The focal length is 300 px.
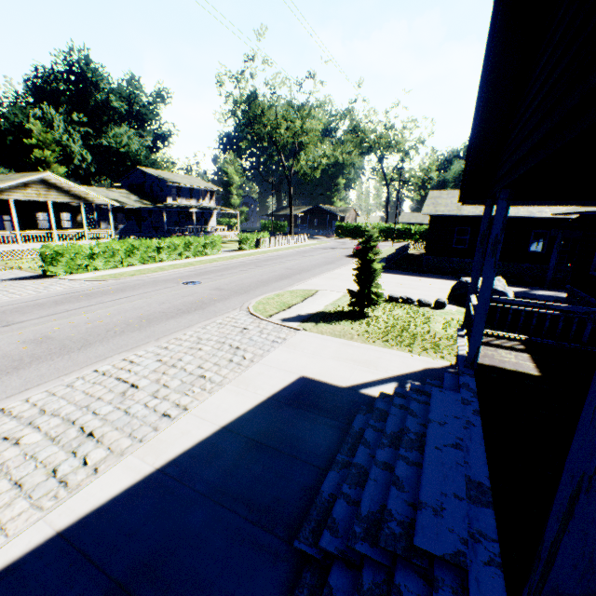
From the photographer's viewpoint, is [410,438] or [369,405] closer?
[410,438]

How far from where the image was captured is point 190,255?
25.9m

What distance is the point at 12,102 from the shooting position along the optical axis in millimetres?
52250

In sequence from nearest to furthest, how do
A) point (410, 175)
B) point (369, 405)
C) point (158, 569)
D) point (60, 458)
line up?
point (158, 569)
point (60, 458)
point (369, 405)
point (410, 175)

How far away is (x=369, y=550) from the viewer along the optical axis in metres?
3.02

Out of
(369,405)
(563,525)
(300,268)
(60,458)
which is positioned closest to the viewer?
(563,525)

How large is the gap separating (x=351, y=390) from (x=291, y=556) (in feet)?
12.6

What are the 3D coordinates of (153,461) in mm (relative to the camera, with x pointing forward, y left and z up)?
(4871, 2367, -2671)

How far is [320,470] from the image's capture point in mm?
4801

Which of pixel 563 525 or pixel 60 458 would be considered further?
pixel 60 458

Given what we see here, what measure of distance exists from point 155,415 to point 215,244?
2487cm

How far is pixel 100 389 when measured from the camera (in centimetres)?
662

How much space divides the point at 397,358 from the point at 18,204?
33.8 m

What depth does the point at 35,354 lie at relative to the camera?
27.1ft

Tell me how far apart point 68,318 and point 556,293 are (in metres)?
24.9

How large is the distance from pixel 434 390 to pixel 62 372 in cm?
847

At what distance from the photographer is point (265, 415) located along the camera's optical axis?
607cm

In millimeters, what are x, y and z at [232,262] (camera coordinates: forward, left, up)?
(25609, 5642, 3081)

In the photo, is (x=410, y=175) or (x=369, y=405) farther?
(x=410, y=175)

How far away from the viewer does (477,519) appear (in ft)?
9.73

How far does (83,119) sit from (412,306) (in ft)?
202

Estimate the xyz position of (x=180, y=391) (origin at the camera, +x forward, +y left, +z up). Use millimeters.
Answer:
(6750, 2668, -2120)

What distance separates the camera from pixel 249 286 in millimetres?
16969
